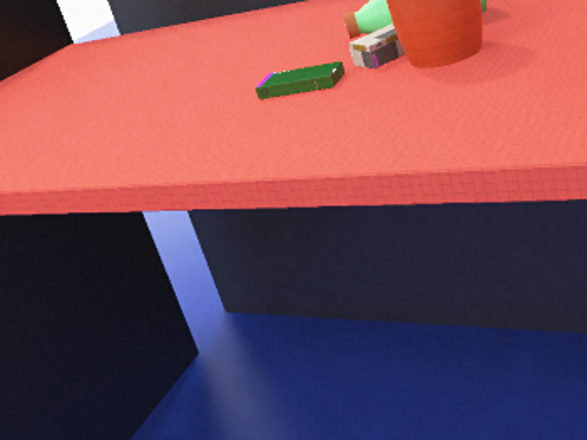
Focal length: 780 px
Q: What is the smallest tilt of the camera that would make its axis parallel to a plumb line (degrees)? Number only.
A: 64
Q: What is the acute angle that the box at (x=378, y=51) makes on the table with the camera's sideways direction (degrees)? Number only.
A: 32
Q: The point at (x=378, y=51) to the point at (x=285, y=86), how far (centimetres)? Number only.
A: 11
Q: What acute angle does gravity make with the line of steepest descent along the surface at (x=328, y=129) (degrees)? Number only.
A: 90
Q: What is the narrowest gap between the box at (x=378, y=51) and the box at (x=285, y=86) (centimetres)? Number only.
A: 2
